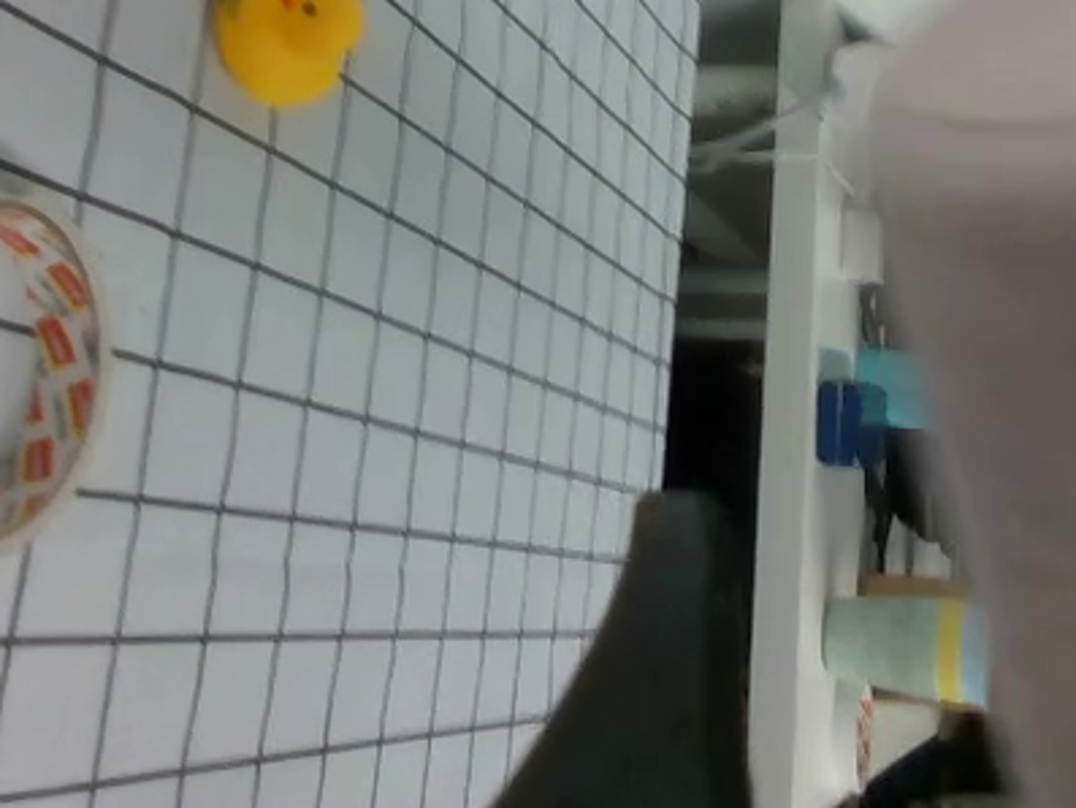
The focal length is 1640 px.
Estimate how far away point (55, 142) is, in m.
0.446
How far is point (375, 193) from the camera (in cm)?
62.6
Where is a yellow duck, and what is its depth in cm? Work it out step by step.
Position in the image: (288, 28)
Edge pixels: (208, 17), (350, 52)
Apparent span = √((350 − 208)² + (52 − 17)²) = 146 px
True span ≈ 4.5 cm
Depth = focal length × true span ÷ apparent span = 1640 × 4.5 ÷ 146 = 50.5 cm
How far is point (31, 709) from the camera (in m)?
0.437
